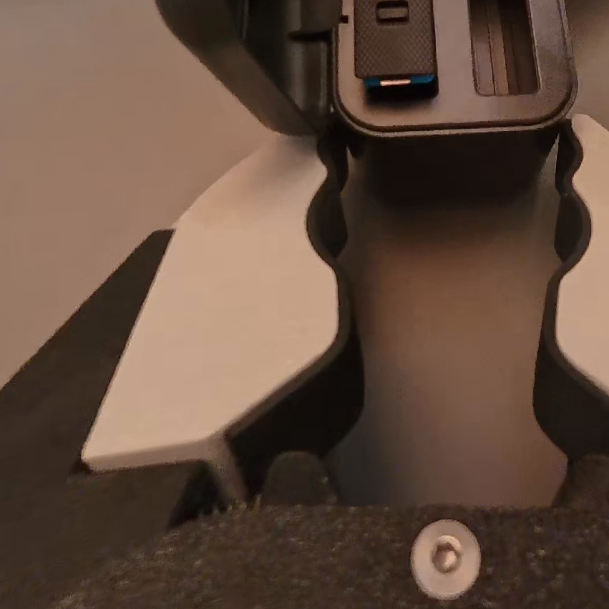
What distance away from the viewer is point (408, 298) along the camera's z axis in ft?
0.48

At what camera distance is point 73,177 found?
0.561ft

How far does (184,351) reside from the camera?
80 millimetres

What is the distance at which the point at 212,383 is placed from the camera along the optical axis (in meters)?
0.08

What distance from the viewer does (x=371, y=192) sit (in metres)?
0.15

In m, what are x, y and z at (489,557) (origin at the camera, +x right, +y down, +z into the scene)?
(0.017, 0.021, 0.054)

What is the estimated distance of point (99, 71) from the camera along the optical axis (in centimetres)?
17.4

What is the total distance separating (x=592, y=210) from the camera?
0.09 metres

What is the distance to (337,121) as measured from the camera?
11.1 cm

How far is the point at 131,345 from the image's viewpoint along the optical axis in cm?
8.3
